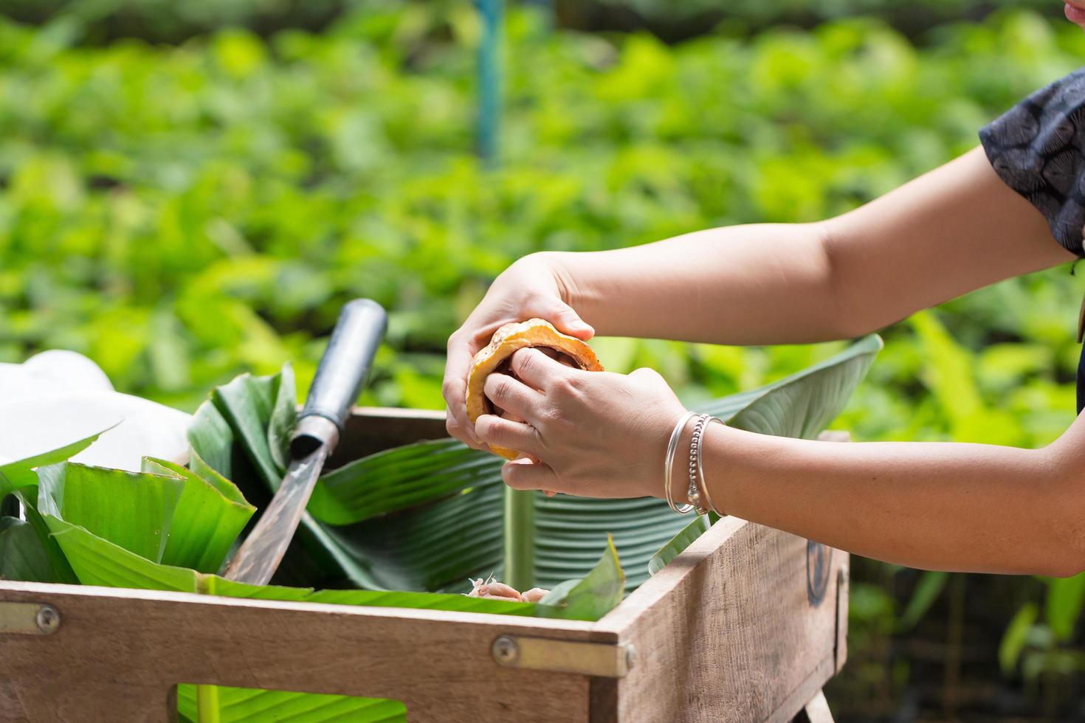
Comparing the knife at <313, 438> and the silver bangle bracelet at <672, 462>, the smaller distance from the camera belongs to the silver bangle bracelet.
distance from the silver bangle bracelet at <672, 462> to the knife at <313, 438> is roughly 35.2 centimetres
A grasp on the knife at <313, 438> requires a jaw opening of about 3.3 centimetres.
